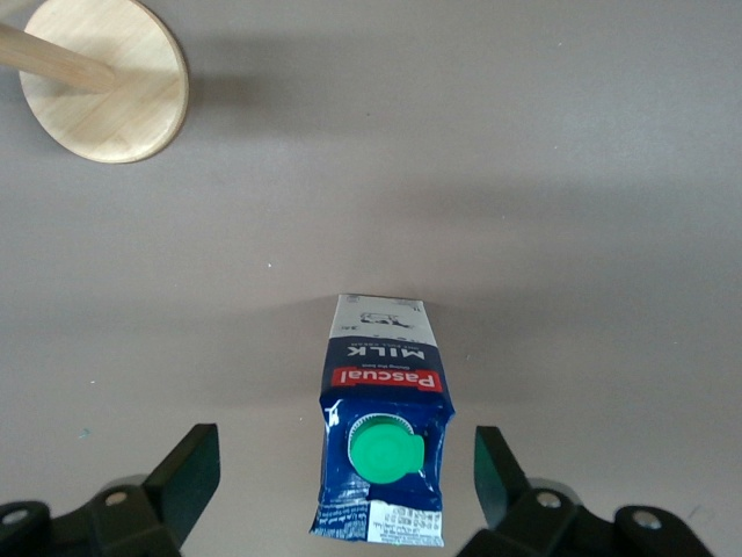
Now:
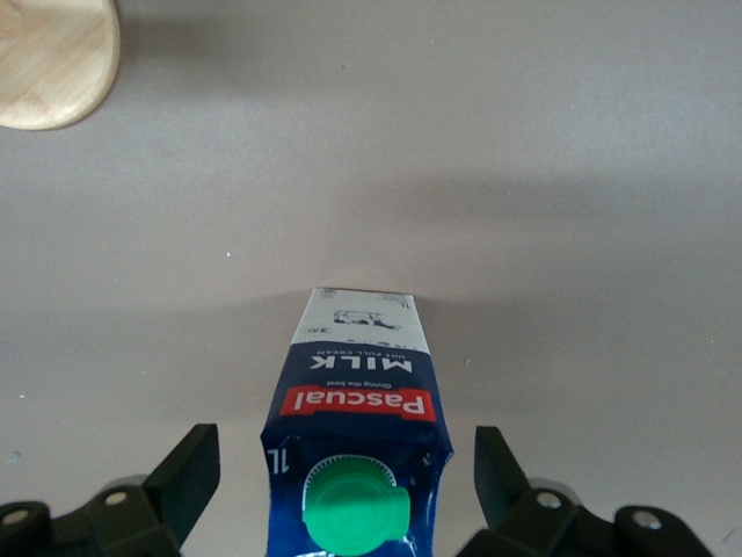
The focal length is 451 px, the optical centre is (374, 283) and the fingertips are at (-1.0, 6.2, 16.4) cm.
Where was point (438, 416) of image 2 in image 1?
[444, 389]
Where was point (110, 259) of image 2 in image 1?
[171, 268]
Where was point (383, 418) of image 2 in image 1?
[404, 389]
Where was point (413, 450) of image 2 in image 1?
[426, 412]
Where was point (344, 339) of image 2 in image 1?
[371, 335]
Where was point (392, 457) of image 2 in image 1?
[411, 416]
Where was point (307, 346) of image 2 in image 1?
[343, 339]
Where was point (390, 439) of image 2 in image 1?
[409, 403]
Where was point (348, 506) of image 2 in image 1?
[381, 448]
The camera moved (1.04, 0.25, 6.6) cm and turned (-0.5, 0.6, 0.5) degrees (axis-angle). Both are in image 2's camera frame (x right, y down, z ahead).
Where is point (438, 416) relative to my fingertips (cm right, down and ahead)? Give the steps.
Match in image 1: (444, 389)
Lens distortion: small
Corrected for the turn = (444, 389) rotated by (0.5, -0.6, -0.5) degrees = (440, 384)
Disparity in y = 384 - 416 = -32 px
Pixels from centre = 384 - 283 = 101 px
Depth = (focal length * move down - pixels from centre * move ahead) / disparity = (451 * 0.25 - 101 * 6.6) / (-32) = (112.75 - 666.6) / (-32) = -553.85 / (-32) = 17.3 cm
Right of the camera = (x - centre x) * depth / focal length = (438 - 374) * 17.3 / 451 = 2.5 cm
Down from the camera = (y - centre y) * depth / focal length = (416 - 283) * 17.3 / 451 = 5.1 cm
From the fingertips = (right, down, depth) - fingertips = (2.5, 5.1, 17.3) - (-1.0, 6.2, 16.4) = (3.5, -1.1, 0.9) cm
Between the fingers? maybe
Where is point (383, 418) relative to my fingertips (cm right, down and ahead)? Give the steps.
Match in image 1: (404, 389)
Lens distortion: small
Corrected for the turn = (404, 389) rotated by (0.5, -0.6, -0.5) degrees = (400, 385)
Disparity in y = 385 - 418 = -33 px
Pixels from centre = 385 - 283 = 102 px
Depth = (focal length * move down - pixels from centre * move ahead) / disparity = (451 * 0.25 - 102 * 6.6) / (-33) = (112.75 - 673.2) / (-33) = -560.45 / (-33) = 17.0 cm
Right of the camera = (x - centre x) * depth / focal length = (383 - 374) * 17.0 / 451 = 0.3 cm
Down from the camera = (y - centre y) * depth / focal length = (418 - 283) * 17.0 / 451 = 5.1 cm
From the fingertips = (right, down, depth) - fingertips = (0.3, 5.1, 17.0) - (-1.0, 6.2, 16.4) = (1.3, -1.1, 0.6) cm
Between the fingers? maybe
